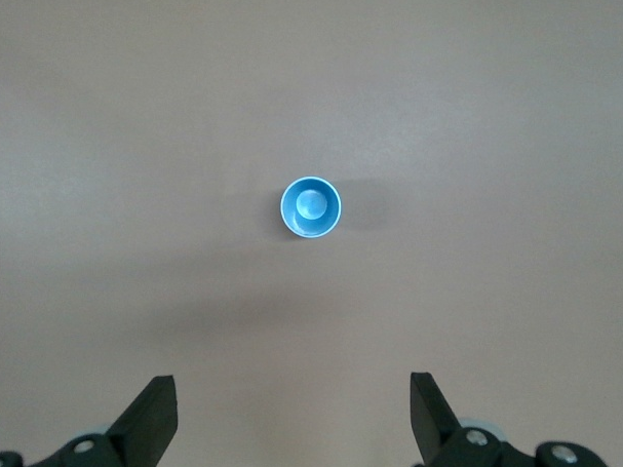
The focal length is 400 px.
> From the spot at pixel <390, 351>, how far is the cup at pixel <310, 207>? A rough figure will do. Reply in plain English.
Estimated: 11 inches.
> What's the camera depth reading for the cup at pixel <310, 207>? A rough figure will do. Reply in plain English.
Maybe 23 inches.
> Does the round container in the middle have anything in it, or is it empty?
It looks empty.
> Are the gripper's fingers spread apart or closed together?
The gripper is open, with its two fingers spread wide apart.
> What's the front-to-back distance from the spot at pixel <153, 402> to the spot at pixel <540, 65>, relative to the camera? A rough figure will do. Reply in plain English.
Roughly 18 inches.
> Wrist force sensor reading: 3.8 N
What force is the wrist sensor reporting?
3.8 N
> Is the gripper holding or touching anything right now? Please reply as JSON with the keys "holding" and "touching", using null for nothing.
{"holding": null, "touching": null}
